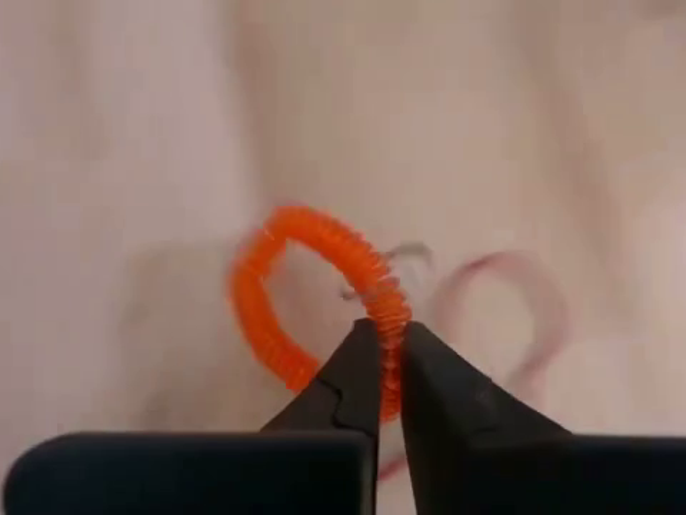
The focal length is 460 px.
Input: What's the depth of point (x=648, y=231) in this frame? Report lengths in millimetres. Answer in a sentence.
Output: Point (x=648, y=231) sits 184 mm from the camera.
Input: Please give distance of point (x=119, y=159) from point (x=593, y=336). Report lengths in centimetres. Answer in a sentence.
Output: Point (x=593, y=336) lies at a distance from point (x=119, y=159) of about 17.7 cm.
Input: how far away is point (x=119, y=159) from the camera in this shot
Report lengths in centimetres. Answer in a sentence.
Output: Point (x=119, y=159) sits 15.0 cm from the camera.
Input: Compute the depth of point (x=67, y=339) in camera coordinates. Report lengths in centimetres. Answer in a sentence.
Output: The camera is separated from point (x=67, y=339) by 13.5 cm.
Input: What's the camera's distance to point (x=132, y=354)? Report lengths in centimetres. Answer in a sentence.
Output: Along the camera's viewing axis, point (x=132, y=354) is 13.8 cm out.
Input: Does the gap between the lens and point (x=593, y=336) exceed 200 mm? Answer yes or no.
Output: No.
